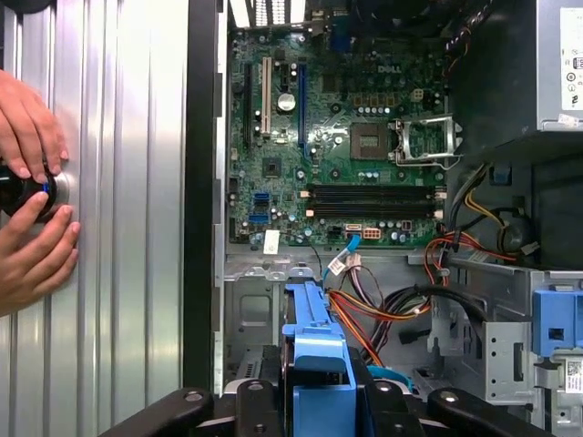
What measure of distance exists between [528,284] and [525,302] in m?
0.014

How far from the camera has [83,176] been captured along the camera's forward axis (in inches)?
16.66

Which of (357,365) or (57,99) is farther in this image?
(57,99)

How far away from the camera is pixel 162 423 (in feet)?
0.298

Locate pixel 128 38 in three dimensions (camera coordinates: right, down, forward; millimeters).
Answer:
(-194, -221, 426)

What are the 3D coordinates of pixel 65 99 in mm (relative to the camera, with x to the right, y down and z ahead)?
(-269, -147, 423)

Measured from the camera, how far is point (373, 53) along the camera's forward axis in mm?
405

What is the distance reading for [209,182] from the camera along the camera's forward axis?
250 mm

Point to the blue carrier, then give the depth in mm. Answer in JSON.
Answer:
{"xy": [314, 350], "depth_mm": 119}

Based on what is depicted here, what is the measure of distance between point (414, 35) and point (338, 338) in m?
0.342

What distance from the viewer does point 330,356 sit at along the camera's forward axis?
0.384 feet

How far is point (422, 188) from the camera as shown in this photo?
40.2cm

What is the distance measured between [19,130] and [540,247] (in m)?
0.577

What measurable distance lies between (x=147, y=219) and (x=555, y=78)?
0.414 metres

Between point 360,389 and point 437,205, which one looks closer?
point 360,389

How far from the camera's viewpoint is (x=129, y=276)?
1.386ft

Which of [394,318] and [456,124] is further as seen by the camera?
[456,124]

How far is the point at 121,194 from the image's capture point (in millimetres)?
424
